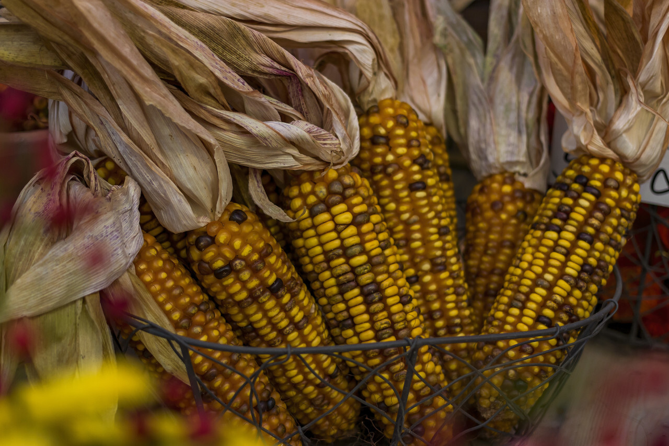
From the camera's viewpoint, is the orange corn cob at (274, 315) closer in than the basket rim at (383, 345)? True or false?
false
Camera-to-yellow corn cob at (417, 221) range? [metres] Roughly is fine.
0.40 metres
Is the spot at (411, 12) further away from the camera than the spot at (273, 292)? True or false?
true
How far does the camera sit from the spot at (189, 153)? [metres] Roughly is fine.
0.34 metres
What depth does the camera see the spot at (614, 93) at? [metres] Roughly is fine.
0.41 metres
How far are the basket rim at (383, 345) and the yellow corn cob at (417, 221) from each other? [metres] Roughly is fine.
0.12 metres
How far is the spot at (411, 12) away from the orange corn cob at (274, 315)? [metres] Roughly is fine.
0.23 metres
